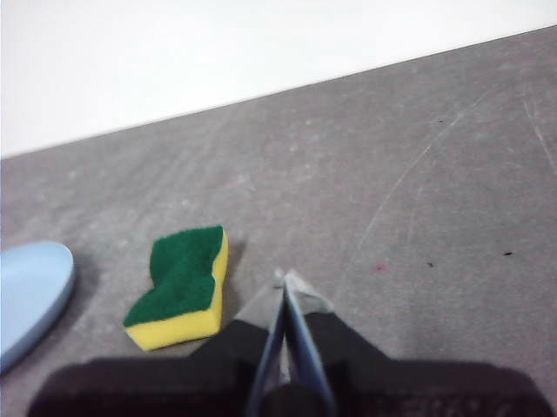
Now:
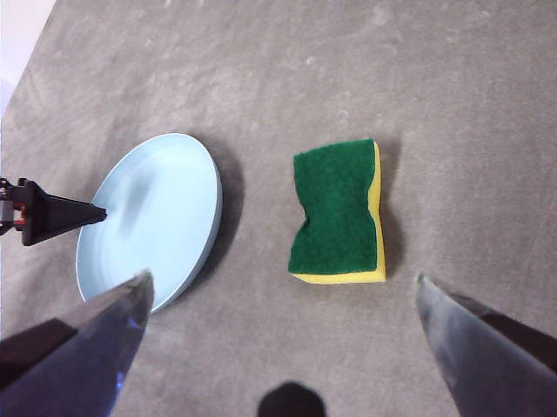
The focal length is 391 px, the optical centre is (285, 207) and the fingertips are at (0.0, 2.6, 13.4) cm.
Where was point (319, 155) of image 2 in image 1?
[176, 237]
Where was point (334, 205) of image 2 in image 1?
[181, 266]
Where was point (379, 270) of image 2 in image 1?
[212, 312]
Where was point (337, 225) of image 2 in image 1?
[181, 279]
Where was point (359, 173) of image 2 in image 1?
[207, 246]
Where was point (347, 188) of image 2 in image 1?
[195, 257]
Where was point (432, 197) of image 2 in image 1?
[266, 273]
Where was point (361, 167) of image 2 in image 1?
[210, 242]
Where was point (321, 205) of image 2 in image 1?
[169, 270]
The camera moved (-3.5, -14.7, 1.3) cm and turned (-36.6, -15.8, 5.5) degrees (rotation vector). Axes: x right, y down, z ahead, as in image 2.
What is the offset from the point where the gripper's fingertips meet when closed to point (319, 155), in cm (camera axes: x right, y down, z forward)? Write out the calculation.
Same point in image 1: (176, 237)
Lens distortion: small
With the camera's turn undone = (176, 237) rotated by (36.6, 15.8, -5.5) degrees = (272, -29)
Shift in y = -29 - 155 = -184 px
Pixels from centre = -29 - 207 = -236 px
Depth = (focal length * move down - pixels from centre * move ahead) / shift = (391 * (-14.7) - (-236) * 1.3) / (-184) = (-5747.7 - (-306.8)) / (-184) = -5440.9 / (-184) = 29.6 cm
Right of the camera = (x - centre x) * depth / focal length = (319 - 285) * 29.6 / 391 = 2.6 cm
Down from the camera = (y - centre y) * depth / focal length = (155 - 207) * 29.6 / 391 = -3.9 cm
From the fingertips = (right, down, depth) - fingertips = (2.6, -3.9, 29.6) - (0.0, 2.6, 13.4) = (2.6, -6.5, 16.2) cm
Would closing now pinch that exact spot? no
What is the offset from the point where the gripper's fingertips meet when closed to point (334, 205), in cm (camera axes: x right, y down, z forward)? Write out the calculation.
Same point in image 1: (181, 266)
Lens distortion: small
With the camera's turn undone = (181, 266) rotated by (36.6, 15.8, -5.5) degrees = (283, 6)
Shift in y = 6 - 205 = -199 px
Pixels from centre = 6 - 207 = -201 px
Depth = (focal length * move down - pixels from centre * move ahead) / shift = (391 * (-14.7) - (-201) * 1.3) / (-199) = (-5747.7 - (-261.3)) / (-199) = -5486.4 / (-199) = 27.6 cm
Right of the camera = (x - centre x) * depth / focal length = (334 - 285) * 27.6 / 391 = 3.5 cm
Down from the camera = (y - centre y) * depth / focal length = (205 - 207) * 27.6 / 391 = -0.1 cm
From the fingertips = (right, down, depth) - fingertips = (3.5, -0.1, 27.6) - (0.0, 2.6, 13.4) = (3.5, -2.7, 14.2) cm
Would closing now pinch that exact spot? no
